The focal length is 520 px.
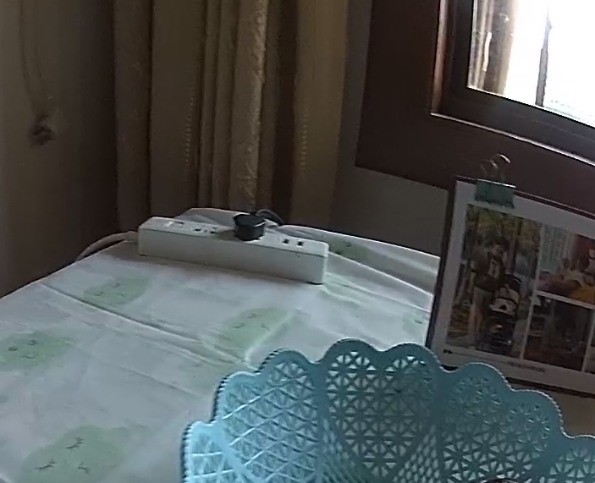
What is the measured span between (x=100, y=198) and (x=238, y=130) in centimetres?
28.2

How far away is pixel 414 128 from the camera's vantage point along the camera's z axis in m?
0.837

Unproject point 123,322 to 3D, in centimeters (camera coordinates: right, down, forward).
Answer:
(-12.9, 5.9, 36.8)

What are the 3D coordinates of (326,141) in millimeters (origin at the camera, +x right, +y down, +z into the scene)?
(49, -156, 806)

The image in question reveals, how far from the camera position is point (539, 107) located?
845 mm

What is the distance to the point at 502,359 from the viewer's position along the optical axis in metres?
0.382

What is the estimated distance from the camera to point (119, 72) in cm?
76.1

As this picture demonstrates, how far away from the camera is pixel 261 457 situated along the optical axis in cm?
22.6

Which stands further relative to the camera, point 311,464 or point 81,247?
point 81,247

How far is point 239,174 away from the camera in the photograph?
0.770 m

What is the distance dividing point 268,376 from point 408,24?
72.1cm

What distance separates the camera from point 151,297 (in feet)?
1.352

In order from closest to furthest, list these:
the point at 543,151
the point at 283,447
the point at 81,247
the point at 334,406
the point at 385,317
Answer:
the point at 283,447 < the point at 334,406 < the point at 385,317 < the point at 543,151 < the point at 81,247

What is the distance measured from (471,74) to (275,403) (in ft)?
2.727

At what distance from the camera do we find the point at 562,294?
1.254 ft

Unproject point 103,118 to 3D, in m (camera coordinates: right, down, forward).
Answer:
(-0.310, -0.218, 0.817)

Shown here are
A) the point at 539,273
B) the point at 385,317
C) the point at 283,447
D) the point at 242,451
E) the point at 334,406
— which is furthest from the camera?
the point at 385,317

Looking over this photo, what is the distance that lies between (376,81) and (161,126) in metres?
0.357

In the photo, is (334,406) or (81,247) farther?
(81,247)

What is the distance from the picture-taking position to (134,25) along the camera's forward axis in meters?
0.748

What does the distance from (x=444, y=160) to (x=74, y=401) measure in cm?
71.1

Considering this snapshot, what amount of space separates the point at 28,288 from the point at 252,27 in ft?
1.605
